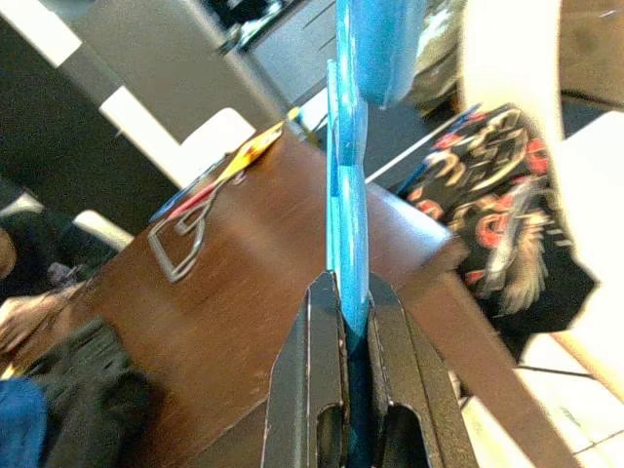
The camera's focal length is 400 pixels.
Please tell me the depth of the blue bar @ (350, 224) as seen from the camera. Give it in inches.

Approximately 3.5 inches

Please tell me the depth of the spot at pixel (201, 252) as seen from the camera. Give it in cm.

Approximately 51.7 centimeters

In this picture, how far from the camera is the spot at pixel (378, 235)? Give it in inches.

Approximately 11.5 inches

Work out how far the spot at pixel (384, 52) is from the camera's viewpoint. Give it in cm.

Approximately 7.1 centimeters

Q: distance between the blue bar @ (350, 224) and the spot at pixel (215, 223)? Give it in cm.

Approximately 49.7 centimeters

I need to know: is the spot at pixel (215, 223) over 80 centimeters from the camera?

No

